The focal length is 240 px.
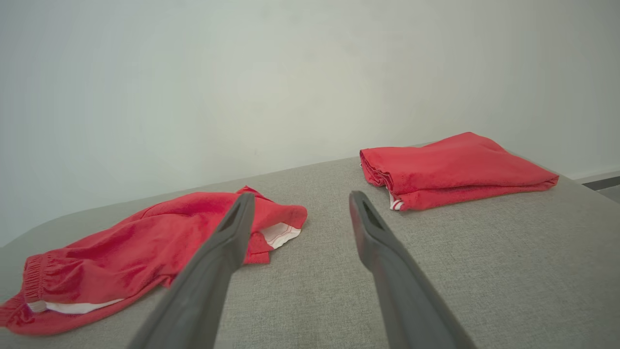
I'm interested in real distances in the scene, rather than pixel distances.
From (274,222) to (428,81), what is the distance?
20.76 inches

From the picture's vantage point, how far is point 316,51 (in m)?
0.533

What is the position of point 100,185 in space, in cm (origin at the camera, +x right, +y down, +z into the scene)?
(-60.8, -1.8, 67.2)

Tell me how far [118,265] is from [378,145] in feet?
1.895

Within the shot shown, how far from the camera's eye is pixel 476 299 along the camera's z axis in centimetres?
18.7

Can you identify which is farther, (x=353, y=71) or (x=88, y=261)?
(x=353, y=71)

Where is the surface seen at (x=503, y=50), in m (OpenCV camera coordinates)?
(0.450, -0.330, 0.533)

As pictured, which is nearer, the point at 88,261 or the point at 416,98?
the point at 88,261

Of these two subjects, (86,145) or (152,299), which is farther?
(86,145)

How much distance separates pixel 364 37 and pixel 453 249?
0.496 m

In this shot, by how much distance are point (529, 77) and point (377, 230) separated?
0.752m

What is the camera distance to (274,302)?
21.6cm

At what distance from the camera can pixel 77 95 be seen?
22.25 inches

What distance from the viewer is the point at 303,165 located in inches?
25.54

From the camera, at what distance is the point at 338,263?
238 mm

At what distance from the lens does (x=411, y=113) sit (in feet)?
1.949

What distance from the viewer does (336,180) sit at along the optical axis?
0.388 meters

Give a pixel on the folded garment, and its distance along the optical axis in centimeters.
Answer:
(451,170), 28.8 centimeters
